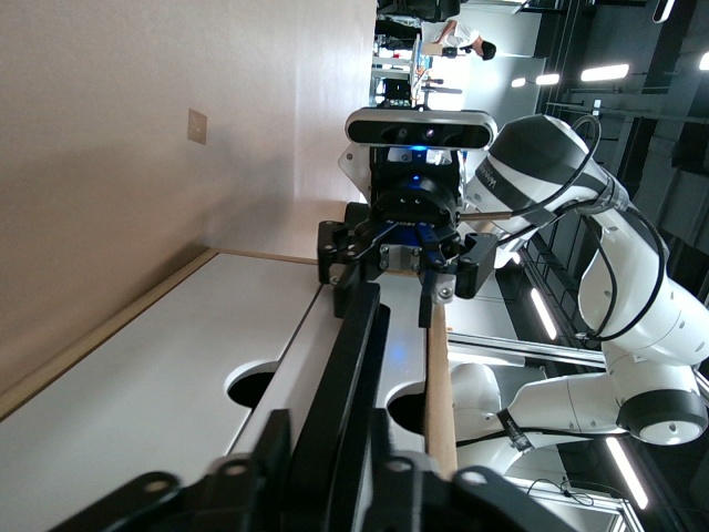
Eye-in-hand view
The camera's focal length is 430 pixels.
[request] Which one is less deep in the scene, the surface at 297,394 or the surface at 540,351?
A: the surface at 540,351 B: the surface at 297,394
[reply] B
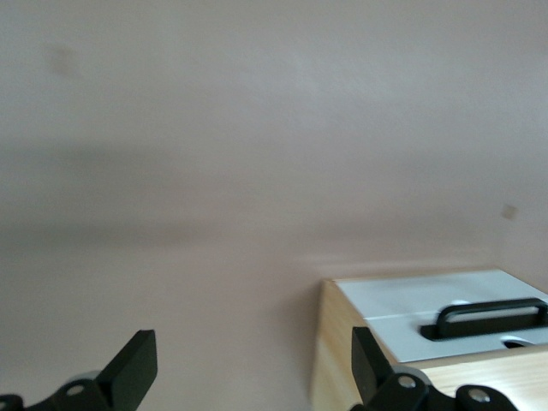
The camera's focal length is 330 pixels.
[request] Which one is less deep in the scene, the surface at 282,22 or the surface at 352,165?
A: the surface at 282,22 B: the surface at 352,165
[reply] A
